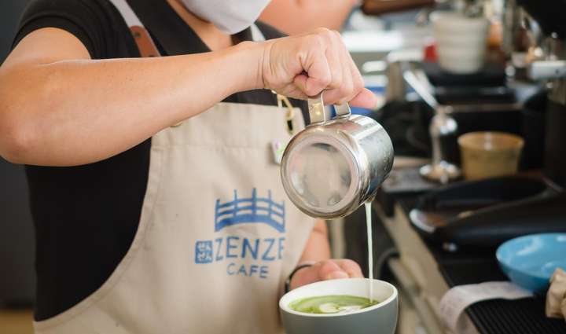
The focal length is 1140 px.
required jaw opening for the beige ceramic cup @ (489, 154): 3.1 inches
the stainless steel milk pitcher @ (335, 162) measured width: 3.0 inches
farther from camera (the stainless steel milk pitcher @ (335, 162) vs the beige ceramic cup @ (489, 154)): the beige ceramic cup
